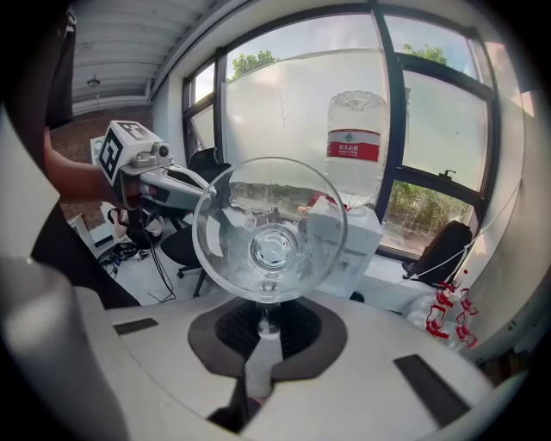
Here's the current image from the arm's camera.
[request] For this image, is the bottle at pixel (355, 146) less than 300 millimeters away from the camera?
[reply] No
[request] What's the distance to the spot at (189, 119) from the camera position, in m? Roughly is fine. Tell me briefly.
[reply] Seen from the camera, the spot at (189, 119) lies at a depth of 1.62 meters.
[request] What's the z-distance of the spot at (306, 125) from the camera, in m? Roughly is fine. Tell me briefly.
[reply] Relative to the camera, the spot at (306, 125) sits at a depth of 0.95 meters.
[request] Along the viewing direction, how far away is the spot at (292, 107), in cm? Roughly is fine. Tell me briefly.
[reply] The spot at (292, 107) lies at roughly 94 centimeters from the camera.
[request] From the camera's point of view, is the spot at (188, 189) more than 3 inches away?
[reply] Yes
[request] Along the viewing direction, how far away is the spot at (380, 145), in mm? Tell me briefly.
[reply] The estimated depth of the spot at (380, 145) from the camera is 344 millimeters.
